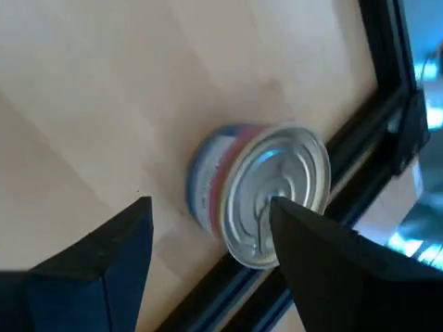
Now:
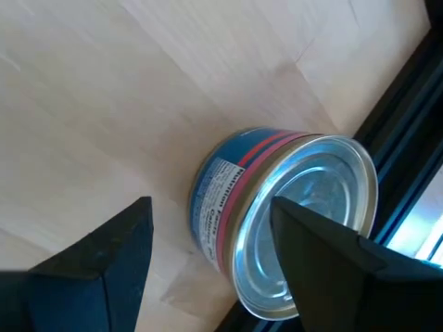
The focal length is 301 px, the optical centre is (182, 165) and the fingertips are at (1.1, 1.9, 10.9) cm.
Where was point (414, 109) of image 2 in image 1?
[361, 141]
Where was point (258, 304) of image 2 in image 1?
[237, 250]
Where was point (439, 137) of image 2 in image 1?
[377, 171]
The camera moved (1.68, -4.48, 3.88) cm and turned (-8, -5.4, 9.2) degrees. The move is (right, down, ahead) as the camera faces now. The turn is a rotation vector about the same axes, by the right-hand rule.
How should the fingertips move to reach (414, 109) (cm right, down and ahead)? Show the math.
Same point in image 1: (361, 141)
Lens distortion: small
Corrected for the turn = (361, 141) rotated by (8, 5.4, -9.2) degrees = (397, 61)
Parallax in y = 61 - 109 = -48 px
Pixels from centre = 61 - 165 = -104 px
Depth = (focal length * move down - pixels from centre * move ahead) / parallax = (301 * (-4.48) - (-104) * 3.88) / (-48) = (-1348.48 - (-403.52)) / (-48) = -944.96 / (-48) = 19.7 cm
Right of the camera ~ 15.4 cm
Down from the camera ~ -3.7 cm
From the fingertips = (right, down, depth) - fingertips = (15.4, -3.7, 19.7) - (1.1, 1.9, 10.9) = (14.3, -5.6, 8.8) cm
Between the fingers? no
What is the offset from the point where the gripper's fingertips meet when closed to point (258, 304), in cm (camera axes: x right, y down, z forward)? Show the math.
Same point in image 1: (237, 250)
Lens distortion: small
Corrected for the turn = (237, 250) rotated by (8, 5.4, -9.2) degrees = (275, 196)
Parallax in y = 196 - 304 = -108 px
Pixels from centre = 196 - 165 = 31 px
Depth = (focal length * move down - pixels from centre * move ahead) / parallax = (301 * (-4.48) - 31 * 3.88) / (-108) = (-1348.48 - 120.28) / (-108) = -1468.76 / (-108) = 13.6 cm
Right of the camera = (x - centre x) * depth / focal length = (258 - 182) * 13.6 / 301 = 3.4 cm
Down from the camera = (y - centre y) * depth / focal length = (304 - 165) * 13.6 / 301 = 6.3 cm
From the fingertips = (right, down, depth) - fingertips = (3.4, 6.3, 13.6) - (1.1, 1.9, 10.9) = (2.3, 4.4, 2.7) cm
Between the fingers? no
